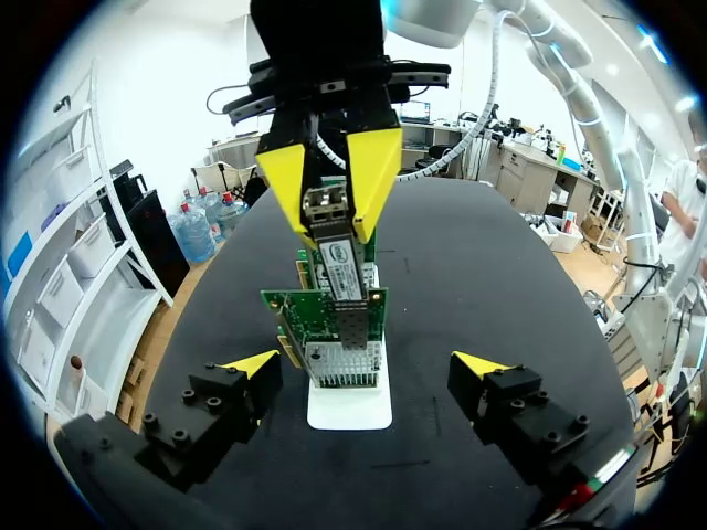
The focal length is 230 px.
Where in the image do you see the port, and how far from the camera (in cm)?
[351, 332], 11.9 cm

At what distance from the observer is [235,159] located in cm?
253.5

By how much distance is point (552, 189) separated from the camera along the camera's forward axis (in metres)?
1.613

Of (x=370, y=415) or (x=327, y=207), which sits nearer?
(x=327, y=207)

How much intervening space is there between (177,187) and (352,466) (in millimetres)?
2460

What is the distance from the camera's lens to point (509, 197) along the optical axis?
1.702 m

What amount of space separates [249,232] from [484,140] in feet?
7.860

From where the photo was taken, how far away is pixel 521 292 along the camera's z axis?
0.307 m

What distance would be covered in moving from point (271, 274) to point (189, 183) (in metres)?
2.318

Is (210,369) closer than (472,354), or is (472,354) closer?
(210,369)

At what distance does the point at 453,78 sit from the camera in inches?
77.48

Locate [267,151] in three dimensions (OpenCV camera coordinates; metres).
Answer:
(-0.051, -0.063, 0.105)

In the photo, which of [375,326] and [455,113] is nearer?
[375,326]

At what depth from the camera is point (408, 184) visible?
0.600 metres

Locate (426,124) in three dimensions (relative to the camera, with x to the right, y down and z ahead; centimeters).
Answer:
(68.2, -159.3, 211.3)

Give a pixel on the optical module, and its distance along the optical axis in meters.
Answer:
[337, 248], 0.088 meters

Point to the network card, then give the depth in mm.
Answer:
[296,315], 123 mm

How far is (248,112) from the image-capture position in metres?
0.121

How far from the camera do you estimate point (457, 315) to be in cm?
28.0

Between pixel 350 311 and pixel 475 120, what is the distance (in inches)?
105.15
